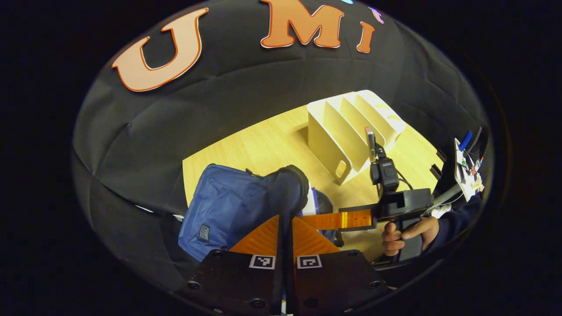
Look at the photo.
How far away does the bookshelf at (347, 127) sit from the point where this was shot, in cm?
39.1 cm
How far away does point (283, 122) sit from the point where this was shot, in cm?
63.2 cm
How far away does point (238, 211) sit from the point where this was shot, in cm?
33.5 cm
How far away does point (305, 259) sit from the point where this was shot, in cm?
6.4 cm
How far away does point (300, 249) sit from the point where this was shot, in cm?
8.0 cm
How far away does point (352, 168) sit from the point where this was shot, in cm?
44.2 cm
